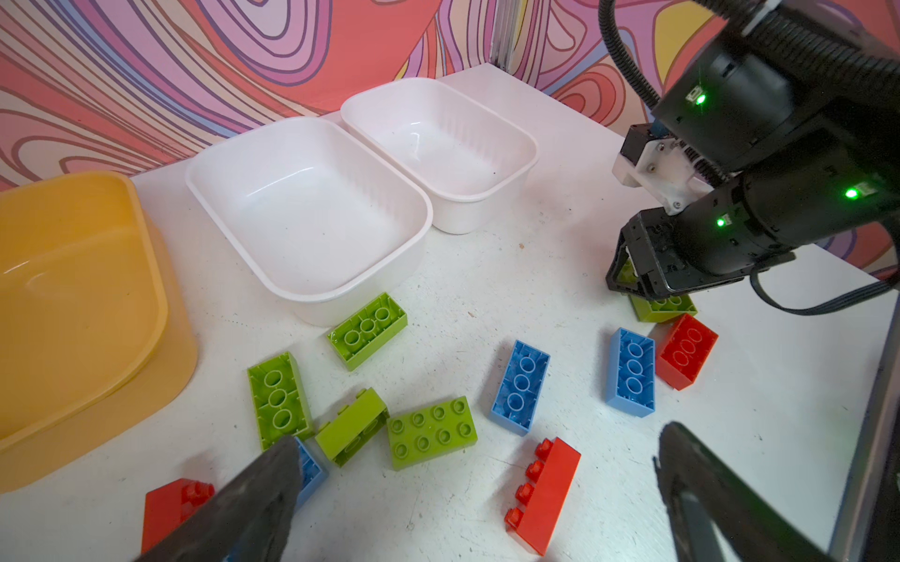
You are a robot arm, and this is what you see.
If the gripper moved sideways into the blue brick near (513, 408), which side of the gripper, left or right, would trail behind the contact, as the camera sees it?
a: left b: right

a

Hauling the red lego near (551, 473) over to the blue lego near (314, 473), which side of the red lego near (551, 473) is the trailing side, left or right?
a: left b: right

b

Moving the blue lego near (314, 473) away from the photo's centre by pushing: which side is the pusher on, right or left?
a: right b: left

a

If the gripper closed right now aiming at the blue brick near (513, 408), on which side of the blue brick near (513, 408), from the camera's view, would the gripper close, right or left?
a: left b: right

a

